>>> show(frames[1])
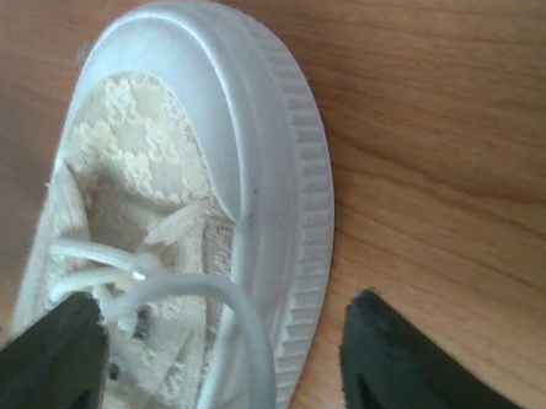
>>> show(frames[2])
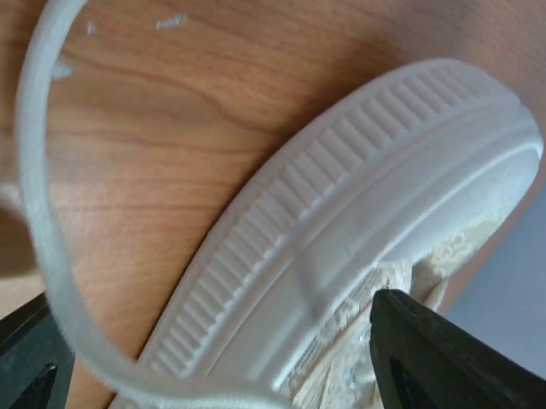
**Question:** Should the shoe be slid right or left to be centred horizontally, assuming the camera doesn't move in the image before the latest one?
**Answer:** right

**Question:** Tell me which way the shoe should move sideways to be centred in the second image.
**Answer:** left

